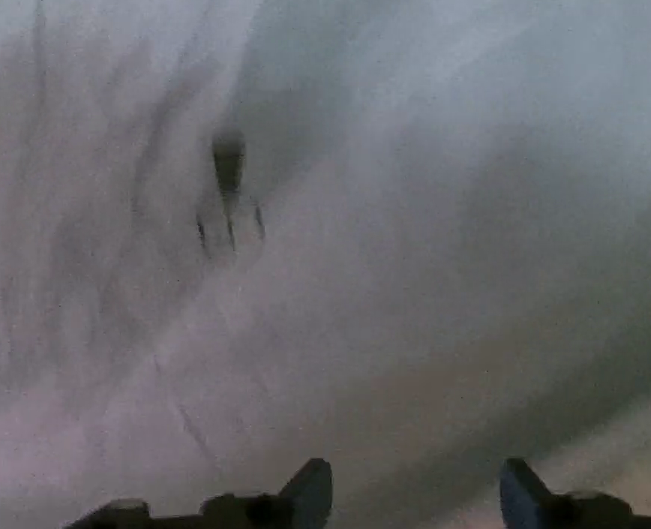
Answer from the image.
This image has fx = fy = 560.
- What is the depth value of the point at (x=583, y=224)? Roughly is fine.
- 0.20 metres
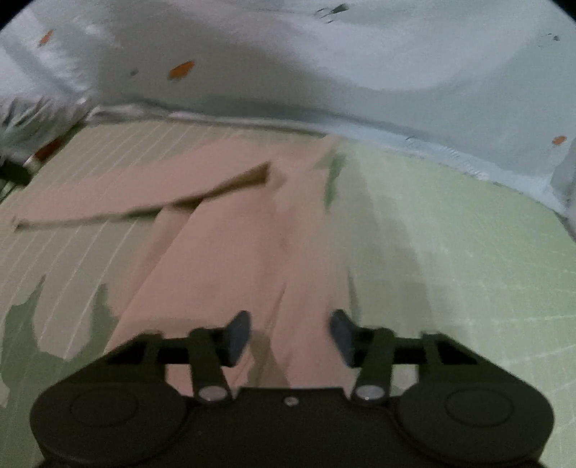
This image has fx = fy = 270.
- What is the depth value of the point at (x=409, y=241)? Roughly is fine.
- 0.27 metres
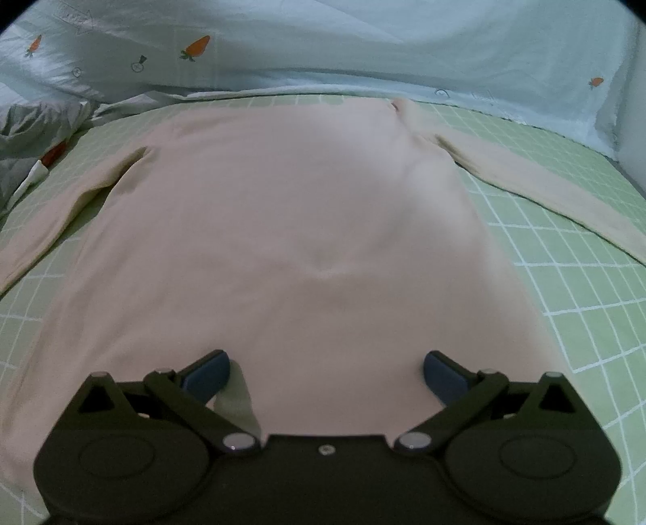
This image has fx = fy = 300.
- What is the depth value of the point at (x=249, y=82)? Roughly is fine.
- 0.43 metres
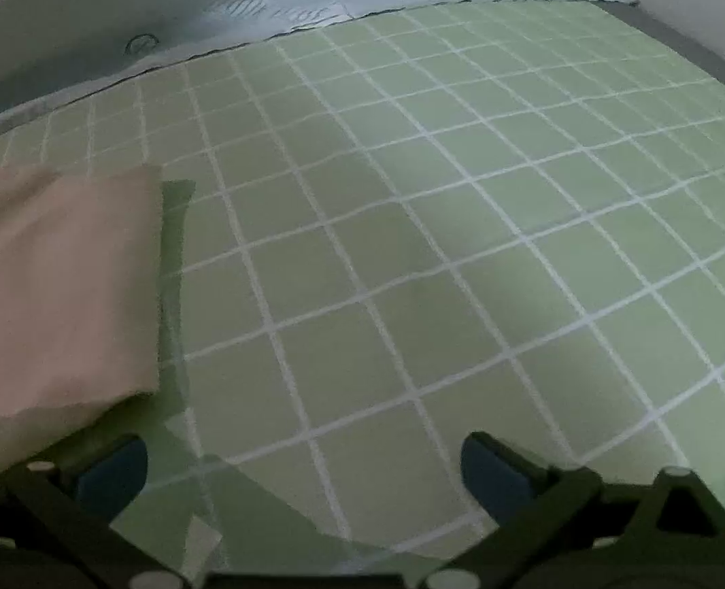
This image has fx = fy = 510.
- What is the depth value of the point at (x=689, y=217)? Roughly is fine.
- 0.21 metres
